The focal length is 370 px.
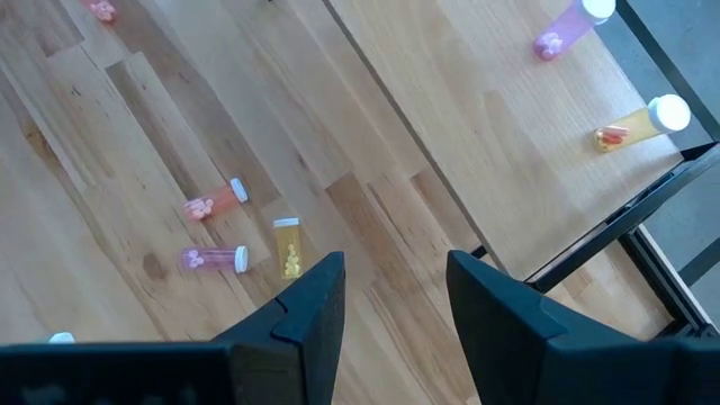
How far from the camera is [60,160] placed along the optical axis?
382 millimetres

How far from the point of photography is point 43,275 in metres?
0.364

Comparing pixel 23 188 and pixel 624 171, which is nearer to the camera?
pixel 624 171

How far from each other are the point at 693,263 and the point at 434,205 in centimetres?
164.2

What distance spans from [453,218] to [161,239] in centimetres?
32.8

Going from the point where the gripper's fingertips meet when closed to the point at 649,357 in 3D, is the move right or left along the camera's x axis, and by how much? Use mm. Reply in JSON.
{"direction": "right", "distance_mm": 21}

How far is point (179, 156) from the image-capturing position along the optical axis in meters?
0.400

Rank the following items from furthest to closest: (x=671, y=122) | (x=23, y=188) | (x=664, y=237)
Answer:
(x=664, y=237)
(x=23, y=188)
(x=671, y=122)

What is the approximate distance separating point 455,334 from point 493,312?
376 mm

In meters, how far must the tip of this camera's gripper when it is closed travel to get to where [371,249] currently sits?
0.311

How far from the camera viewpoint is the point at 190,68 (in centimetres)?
41.6

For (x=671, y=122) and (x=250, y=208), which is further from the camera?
(x=250, y=208)

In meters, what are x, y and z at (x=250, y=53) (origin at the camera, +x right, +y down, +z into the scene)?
(-0.139, -0.176, 0.428)

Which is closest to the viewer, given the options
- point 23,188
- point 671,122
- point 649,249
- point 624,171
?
point 671,122

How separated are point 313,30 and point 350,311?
0.336 metres

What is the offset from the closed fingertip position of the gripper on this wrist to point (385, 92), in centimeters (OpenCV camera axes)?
(0.4, -10.7, 18.4)

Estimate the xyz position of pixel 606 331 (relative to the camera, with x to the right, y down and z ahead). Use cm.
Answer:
(4.1, 2.2, 6.1)

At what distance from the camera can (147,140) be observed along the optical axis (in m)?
0.398

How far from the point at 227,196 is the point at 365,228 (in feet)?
0.515

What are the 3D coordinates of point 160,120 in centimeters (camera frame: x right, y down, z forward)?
(-23.1, -9.1, 40.3)

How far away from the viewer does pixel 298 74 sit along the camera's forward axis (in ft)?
1.422

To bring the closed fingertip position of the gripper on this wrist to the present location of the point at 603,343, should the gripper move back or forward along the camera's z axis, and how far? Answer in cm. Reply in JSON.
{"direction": "back", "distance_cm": 5.3}

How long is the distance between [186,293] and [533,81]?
394 millimetres

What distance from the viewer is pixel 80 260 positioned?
0.371 m

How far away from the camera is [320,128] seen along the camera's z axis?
0.428 meters

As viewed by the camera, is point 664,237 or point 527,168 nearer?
point 527,168

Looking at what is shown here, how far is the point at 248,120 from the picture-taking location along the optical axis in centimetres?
41.7
